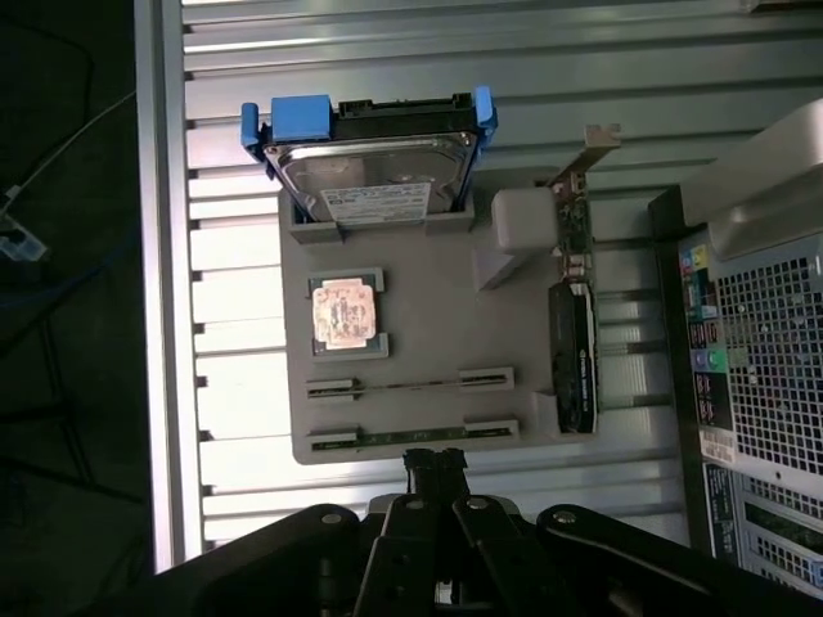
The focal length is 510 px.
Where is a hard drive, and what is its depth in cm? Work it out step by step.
Position in the image: (364, 163)
Edges: (265, 164), (478, 153)
Apparent size = sqrt((478 - 265)**2 + (164 - 153)**2) = 213 px
True size ~ 10.6 cm
Depth = focal length * true size / apparent size = 510 * 10.6 / 213 = 25.4 cm
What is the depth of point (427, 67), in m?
0.397
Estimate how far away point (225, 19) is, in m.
0.400
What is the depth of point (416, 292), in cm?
36.9
